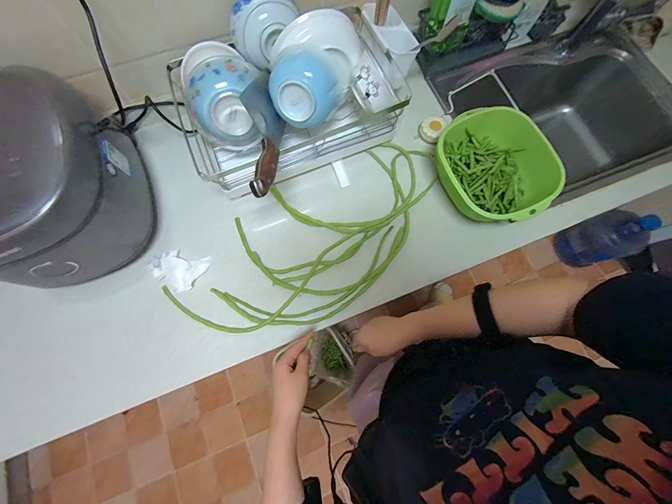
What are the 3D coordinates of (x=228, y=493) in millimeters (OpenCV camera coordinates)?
(-409, 923, 1080)

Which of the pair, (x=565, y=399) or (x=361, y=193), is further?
(x=361, y=193)

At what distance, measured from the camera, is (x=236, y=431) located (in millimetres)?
1137

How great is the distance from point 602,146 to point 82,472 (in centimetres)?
216.2

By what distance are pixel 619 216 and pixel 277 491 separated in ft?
4.888

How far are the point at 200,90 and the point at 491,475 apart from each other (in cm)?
62.9

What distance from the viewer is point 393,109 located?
536 mm

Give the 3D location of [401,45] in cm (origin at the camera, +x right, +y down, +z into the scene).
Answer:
(12.8, -40.4, 55.4)

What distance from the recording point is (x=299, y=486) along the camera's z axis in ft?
1.101

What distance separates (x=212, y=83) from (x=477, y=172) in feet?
1.730

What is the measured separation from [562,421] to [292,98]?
0.532 m

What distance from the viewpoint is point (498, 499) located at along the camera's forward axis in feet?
0.614

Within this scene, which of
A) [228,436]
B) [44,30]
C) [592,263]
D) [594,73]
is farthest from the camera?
[592,263]

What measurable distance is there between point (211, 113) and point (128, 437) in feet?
3.996

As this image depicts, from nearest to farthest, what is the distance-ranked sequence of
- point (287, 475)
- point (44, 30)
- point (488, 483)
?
point (488, 483)
point (287, 475)
point (44, 30)

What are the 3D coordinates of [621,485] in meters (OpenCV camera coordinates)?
(0.156, 0.128, 0.154)

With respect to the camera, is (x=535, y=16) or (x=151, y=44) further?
(x=535, y=16)

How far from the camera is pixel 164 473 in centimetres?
109.0

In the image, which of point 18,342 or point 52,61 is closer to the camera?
point 52,61

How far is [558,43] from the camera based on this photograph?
2.451 feet

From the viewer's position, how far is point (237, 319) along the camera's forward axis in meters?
0.543

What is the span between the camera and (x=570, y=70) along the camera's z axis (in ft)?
2.572

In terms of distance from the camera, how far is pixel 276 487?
32.0cm
